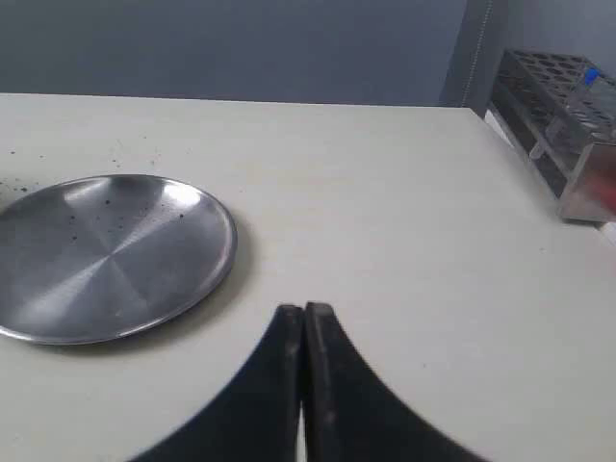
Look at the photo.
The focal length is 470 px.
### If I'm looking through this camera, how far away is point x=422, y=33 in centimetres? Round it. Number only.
93

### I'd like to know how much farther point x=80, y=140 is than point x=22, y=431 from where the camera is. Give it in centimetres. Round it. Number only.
27

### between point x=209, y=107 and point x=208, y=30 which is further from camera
point x=208, y=30

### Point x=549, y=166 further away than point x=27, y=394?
yes

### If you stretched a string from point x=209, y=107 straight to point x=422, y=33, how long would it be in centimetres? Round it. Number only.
50

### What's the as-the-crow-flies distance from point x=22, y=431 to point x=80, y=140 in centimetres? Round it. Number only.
35

